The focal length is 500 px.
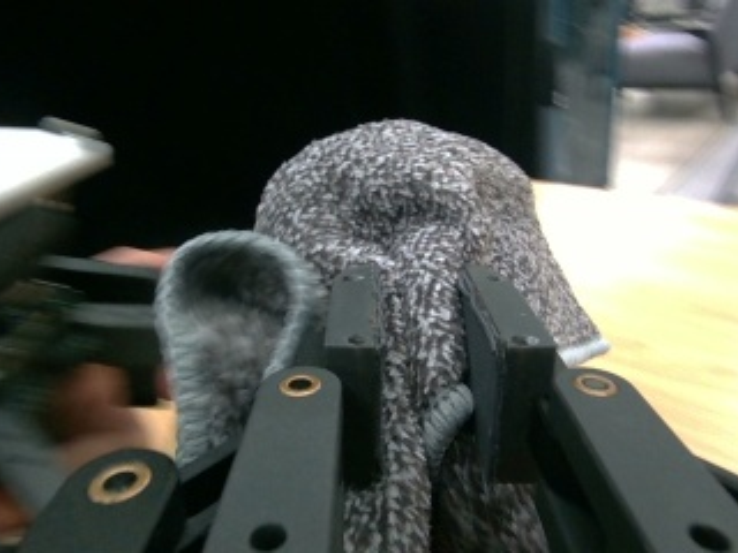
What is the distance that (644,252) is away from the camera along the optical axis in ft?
1.351

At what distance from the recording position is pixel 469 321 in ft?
0.295

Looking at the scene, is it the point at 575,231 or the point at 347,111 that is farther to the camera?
the point at 347,111

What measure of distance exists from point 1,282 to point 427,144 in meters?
0.114

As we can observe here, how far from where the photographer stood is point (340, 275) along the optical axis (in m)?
0.098

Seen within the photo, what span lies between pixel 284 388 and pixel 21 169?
100 millimetres

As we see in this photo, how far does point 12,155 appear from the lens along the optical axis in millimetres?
125

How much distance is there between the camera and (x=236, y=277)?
0.362ft

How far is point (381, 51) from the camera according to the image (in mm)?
1420

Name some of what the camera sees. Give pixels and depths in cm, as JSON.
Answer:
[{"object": "grey knitted cloth", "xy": [409, 231], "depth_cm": 11.5}]

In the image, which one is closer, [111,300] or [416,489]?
[416,489]

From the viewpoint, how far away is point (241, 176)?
1212mm

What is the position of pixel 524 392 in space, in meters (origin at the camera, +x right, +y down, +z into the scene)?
(0.024, 0.018, 0.075)

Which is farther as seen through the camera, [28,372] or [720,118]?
[720,118]

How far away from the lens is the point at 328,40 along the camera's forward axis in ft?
4.339

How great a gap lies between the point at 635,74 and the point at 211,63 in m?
2.310

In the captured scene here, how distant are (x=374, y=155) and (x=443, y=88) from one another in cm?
142.0

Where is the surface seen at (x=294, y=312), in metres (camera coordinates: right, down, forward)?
(-0.015, 0.007, 0.099)
